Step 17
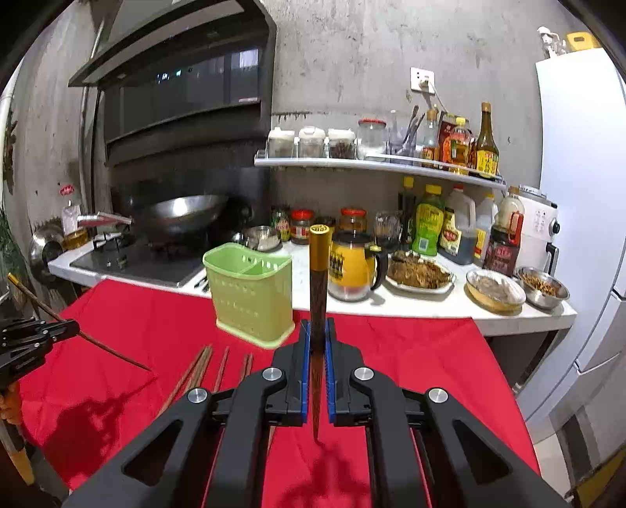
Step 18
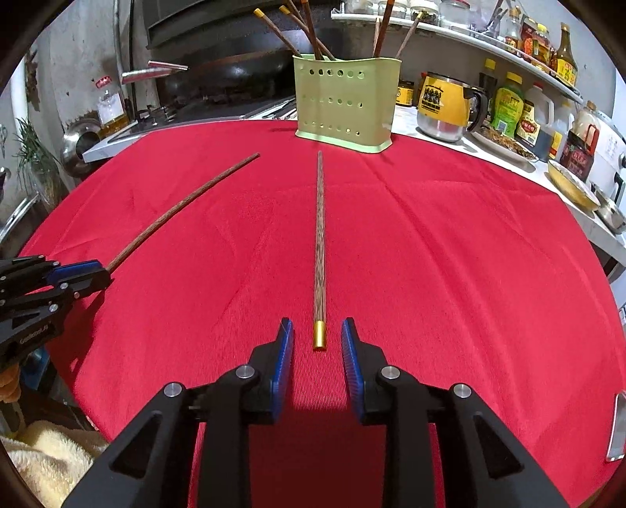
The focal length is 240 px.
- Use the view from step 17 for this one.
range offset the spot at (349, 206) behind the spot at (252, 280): 481mm
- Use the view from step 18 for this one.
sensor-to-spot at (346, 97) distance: 250mm
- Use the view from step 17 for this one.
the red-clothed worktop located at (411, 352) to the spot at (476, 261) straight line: 544mm
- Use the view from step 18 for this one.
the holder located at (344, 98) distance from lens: 252mm
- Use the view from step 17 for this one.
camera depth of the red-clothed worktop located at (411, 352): 364mm
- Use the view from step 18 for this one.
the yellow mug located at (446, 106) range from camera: 309mm
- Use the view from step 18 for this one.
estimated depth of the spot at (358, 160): 276mm
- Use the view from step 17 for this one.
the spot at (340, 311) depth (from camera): 478mm
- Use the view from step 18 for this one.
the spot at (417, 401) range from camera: 61mm
